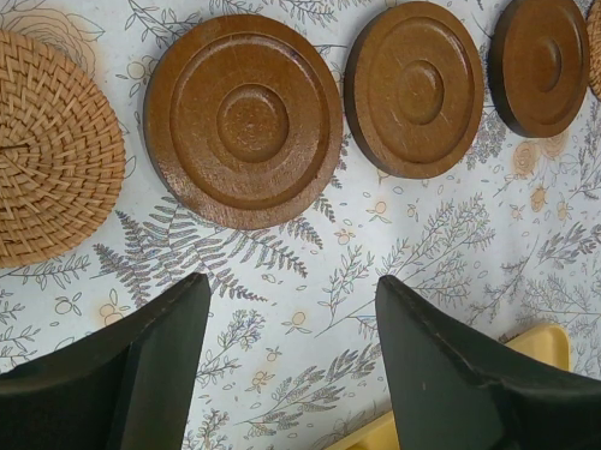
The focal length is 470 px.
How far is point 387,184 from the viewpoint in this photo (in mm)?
302

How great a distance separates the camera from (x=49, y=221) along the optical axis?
0.669ft

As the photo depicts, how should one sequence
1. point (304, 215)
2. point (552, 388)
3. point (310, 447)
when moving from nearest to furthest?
point (552, 388)
point (304, 215)
point (310, 447)

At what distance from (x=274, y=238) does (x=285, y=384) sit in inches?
3.62

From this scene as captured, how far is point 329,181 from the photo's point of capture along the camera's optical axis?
280 millimetres

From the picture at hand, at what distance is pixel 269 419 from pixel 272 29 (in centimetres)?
22.3

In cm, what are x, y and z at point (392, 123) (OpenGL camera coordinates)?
(5.6, 6.3, -28.7)

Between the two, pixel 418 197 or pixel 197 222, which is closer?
pixel 197 222

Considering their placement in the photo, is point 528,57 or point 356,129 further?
point 528,57

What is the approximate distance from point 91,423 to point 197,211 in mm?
170

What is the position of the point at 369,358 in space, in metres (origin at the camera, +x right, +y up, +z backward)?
(0.047, -0.090, -0.315)

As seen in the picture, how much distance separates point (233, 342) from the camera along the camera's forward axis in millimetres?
264

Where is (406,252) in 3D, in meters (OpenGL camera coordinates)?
(0.072, -0.019, -0.319)

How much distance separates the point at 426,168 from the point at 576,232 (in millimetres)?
205

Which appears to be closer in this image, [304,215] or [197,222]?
[197,222]

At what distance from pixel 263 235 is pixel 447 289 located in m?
0.157

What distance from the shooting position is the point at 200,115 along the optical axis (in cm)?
22.9

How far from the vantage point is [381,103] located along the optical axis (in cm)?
28.0

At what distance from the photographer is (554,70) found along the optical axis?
0.358m

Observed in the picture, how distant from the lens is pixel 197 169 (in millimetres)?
231

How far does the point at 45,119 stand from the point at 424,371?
185 mm

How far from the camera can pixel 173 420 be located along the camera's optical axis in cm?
11.2

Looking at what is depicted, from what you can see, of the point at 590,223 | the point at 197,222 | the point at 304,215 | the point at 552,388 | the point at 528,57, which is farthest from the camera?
the point at 590,223
